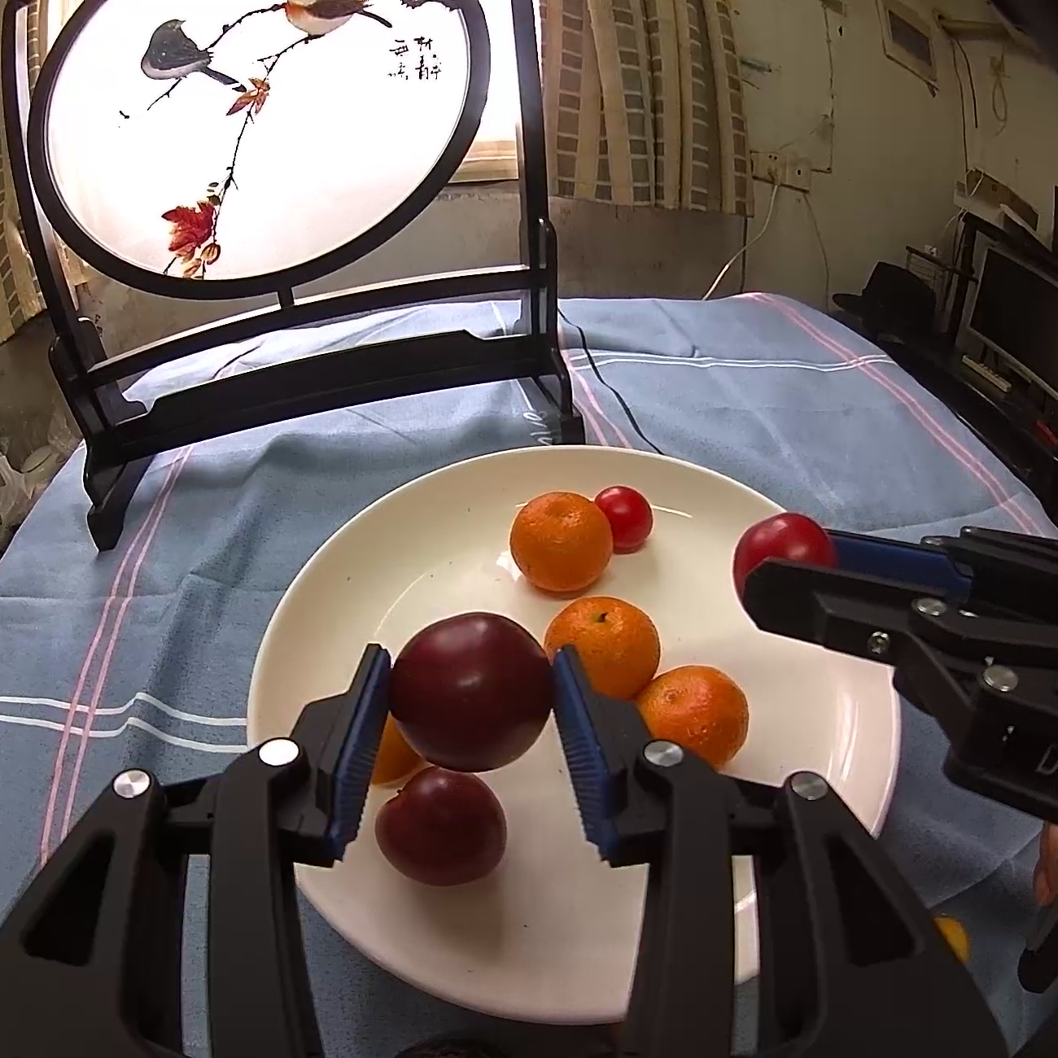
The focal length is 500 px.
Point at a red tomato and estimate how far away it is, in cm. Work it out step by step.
Pixel: (622, 504)
Edge pixels: (615, 486), (639, 545)
Size in the image = √((639 − 615)² + (545 − 486)²) = 64 px
Real size ≈ 3.1 cm
Depth = focal length × real size ÷ size in the image = 500 × 3.1 ÷ 64 = 24.2 cm
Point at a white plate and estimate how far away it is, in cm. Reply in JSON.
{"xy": [537, 942], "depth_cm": 11.7}
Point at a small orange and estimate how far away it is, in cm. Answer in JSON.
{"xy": [614, 637], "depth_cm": 16.7}
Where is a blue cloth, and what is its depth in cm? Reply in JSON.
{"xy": [754, 387], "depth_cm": 37.7}
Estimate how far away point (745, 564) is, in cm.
11.6
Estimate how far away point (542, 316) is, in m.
0.316
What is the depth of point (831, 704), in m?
0.156
